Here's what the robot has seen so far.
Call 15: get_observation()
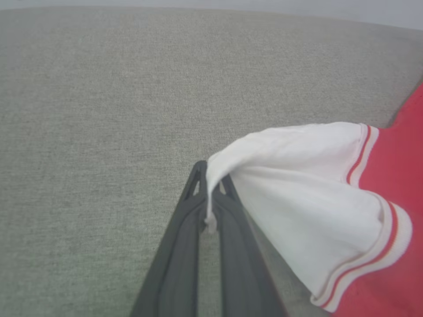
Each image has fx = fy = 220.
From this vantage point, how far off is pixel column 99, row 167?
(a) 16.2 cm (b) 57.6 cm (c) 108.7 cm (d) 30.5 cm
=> (a) 16.2 cm
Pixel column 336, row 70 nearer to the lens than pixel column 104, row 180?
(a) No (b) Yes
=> (a) No
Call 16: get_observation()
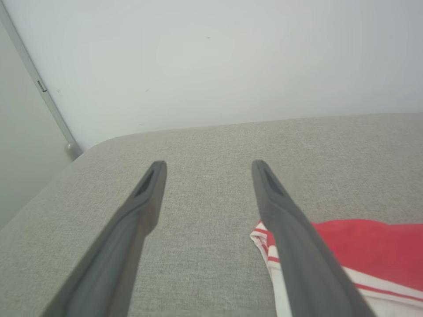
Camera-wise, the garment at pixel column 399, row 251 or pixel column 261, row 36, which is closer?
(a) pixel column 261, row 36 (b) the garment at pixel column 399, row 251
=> (b) the garment at pixel column 399, row 251
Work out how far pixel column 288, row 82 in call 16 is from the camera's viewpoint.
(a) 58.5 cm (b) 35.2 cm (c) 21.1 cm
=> (a) 58.5 cm
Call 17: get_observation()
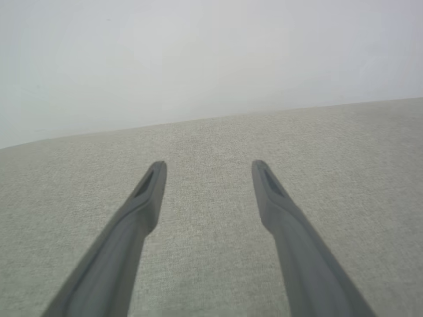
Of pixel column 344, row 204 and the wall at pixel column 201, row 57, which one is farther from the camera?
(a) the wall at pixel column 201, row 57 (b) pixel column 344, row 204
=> (a) the wall at pixel column 201, row 57
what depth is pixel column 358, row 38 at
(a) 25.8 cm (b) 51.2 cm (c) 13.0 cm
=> (b) 51.2 cm
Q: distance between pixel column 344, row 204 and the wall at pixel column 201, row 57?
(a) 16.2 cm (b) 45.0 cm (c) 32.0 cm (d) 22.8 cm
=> (b) 45.0 cm
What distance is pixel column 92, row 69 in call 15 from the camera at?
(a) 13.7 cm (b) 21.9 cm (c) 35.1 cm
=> (b) 21.9 cm
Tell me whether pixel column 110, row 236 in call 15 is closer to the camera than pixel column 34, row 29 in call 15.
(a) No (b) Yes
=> (b) Yes
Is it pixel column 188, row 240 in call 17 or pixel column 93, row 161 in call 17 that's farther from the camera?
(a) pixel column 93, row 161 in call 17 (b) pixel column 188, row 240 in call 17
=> (a) pixel column 93, row 161 in call 17
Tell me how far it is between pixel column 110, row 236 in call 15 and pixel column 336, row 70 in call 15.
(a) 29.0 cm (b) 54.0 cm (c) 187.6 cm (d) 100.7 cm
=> (a) 29.0 cm
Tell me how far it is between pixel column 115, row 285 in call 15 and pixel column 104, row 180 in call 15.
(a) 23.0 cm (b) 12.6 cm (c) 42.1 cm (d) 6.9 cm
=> (d) 6.9 cm
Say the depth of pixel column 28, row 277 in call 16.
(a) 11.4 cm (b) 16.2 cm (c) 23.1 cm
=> (c) 23.1 cm
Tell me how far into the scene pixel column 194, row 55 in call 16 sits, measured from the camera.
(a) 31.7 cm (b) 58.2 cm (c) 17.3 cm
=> (b) 58.2 cm
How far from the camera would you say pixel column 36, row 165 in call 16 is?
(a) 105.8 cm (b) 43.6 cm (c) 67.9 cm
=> (c) 67.9 cm
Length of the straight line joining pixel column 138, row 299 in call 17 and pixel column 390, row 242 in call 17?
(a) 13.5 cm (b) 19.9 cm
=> (b) 19.9 cm
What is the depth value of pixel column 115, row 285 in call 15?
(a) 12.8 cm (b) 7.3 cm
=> (a) 12.8 cm
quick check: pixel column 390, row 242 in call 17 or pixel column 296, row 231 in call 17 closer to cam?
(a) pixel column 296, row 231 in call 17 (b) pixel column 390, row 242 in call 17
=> (a) pixel column 296, row 231 in call 17
